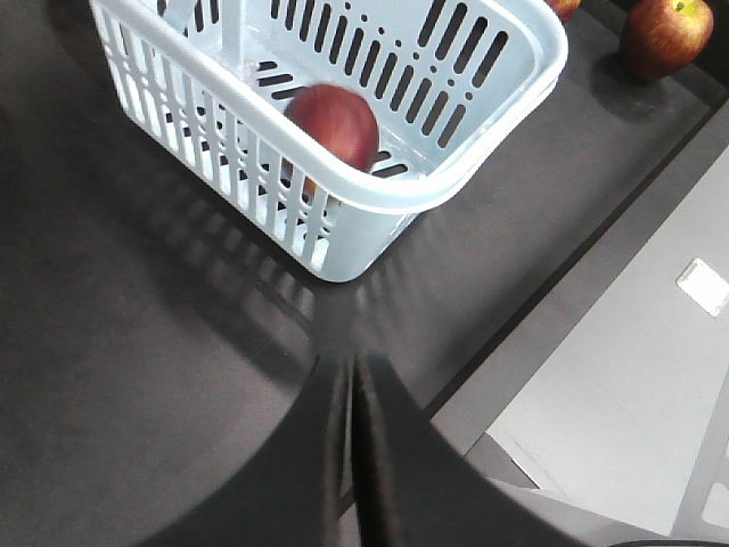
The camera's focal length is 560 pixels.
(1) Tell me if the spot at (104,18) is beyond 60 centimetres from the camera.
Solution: No
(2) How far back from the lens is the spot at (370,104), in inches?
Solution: Approximately 17.8 inches
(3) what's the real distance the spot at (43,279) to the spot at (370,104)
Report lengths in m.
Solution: Approximately 0.265 metres
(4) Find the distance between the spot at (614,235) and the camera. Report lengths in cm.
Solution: Approximately 38.3 centimetres
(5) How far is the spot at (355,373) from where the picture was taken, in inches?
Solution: Approximately 4.3 inches
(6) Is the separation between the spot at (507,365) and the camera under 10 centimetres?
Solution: No
